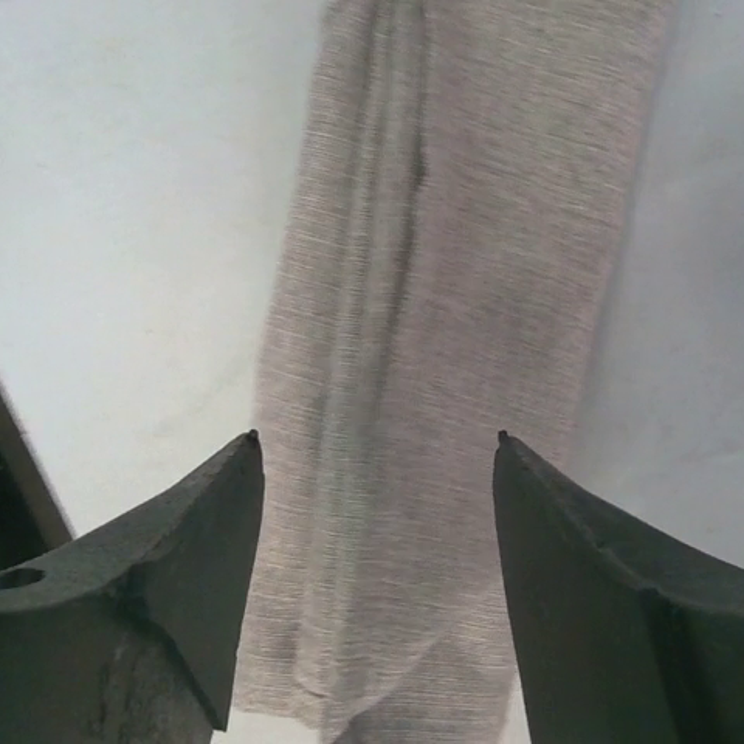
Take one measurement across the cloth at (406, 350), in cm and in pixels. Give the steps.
Real size: about 9.5 cm
Edges: (268, 320), (581, 389)
Apparent size = sqrt((581 - 268)^2 + (389 - 320)^2) = 321 px
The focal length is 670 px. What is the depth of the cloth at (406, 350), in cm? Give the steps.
Distance = focal length * real size / apparent size = 670 * 9.5 / 321 = 19.8 cm
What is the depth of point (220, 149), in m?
0.19
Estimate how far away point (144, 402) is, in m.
0.20
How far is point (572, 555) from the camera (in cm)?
8.8
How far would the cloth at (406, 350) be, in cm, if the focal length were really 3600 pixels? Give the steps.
Distance = focal length * real size / apparent size = 3600 * 9.5 / 321 = 106.5 cm
